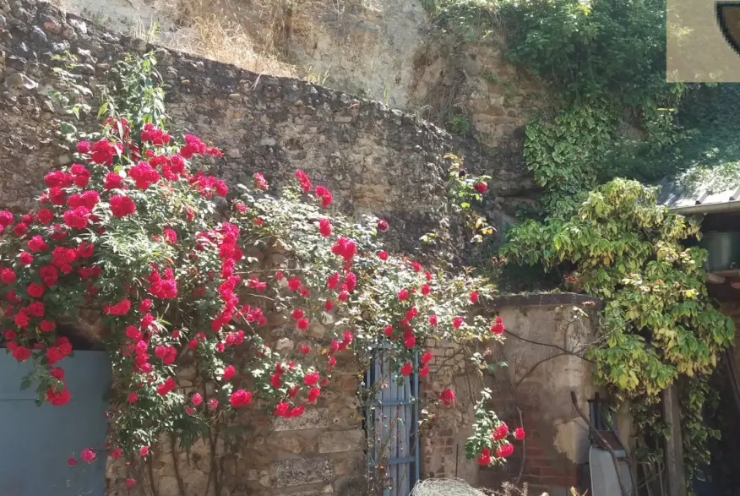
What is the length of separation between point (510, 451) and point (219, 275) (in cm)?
253

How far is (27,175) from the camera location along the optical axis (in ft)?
15.2

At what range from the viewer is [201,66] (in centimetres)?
558

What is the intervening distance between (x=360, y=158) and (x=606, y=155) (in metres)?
3.67

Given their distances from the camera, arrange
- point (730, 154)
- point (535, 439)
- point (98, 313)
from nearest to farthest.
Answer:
point (98, 313) → point (535, 439) → point (730, 154)

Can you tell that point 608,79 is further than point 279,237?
Yes

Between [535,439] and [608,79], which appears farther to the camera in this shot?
[608,79]

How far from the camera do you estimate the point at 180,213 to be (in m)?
4.59

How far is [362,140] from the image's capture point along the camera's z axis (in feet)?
21.4

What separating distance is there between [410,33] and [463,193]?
10.3 ft

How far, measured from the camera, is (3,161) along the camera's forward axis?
456cm

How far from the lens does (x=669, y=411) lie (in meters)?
7.10

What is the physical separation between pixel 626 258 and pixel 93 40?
16.2ft

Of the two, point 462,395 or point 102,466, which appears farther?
point 462,395

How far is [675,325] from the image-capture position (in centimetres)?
686

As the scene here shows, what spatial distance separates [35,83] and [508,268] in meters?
4.77

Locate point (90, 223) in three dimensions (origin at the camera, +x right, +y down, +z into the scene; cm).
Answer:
(-153, -14, 416)

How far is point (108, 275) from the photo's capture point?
13.2 feet

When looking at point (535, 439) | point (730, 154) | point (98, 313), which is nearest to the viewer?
point (98, 313)

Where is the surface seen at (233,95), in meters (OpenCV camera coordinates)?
(-1.04, -1.16, 5.71)

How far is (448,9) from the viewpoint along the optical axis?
939 cm

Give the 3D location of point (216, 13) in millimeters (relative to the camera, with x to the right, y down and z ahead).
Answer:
(-1754, -2683, 8588)

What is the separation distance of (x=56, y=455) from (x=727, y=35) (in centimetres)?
896
